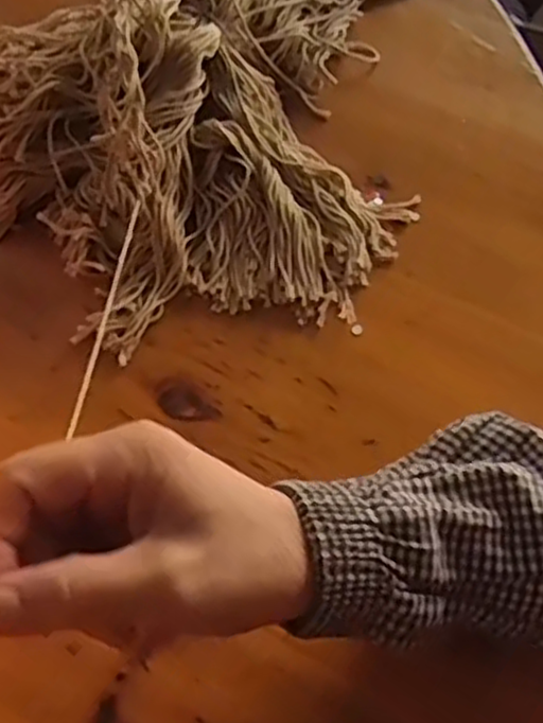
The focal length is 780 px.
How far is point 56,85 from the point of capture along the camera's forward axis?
16.26 inches

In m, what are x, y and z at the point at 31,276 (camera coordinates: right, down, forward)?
(-0.129, -0.046, 0.423)

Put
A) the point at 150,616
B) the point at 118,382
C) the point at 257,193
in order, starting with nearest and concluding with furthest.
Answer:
the point at 150,616 → the point at 118,382 → the point at 257,193

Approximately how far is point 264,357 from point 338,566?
0.547 ft

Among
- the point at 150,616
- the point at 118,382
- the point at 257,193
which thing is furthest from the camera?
the point at 257,193

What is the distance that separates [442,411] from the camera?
1.282ft

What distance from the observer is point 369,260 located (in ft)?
1.398

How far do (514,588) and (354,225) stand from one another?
22.2cm

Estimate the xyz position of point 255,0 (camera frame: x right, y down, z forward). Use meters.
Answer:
(-0.010, -0.215, 0.469)

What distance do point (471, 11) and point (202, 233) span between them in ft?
0.866

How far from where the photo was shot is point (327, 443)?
0.383m

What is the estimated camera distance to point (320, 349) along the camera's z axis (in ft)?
1.334

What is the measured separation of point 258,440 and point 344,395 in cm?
5.0

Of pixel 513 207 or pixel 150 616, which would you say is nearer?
pixel 150 616

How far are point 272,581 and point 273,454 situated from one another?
13.7cm

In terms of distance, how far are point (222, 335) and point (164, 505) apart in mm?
177

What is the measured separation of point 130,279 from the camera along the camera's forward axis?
16.37 inches

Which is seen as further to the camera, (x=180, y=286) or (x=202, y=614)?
(x=180, y=286)

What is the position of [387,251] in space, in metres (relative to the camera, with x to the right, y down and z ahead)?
(0.065, -0.061, 0.434)

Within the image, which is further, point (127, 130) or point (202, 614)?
point (127, 130)

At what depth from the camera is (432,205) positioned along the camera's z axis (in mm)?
455

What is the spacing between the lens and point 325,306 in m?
0.415

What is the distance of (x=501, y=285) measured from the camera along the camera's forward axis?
1.424 feet
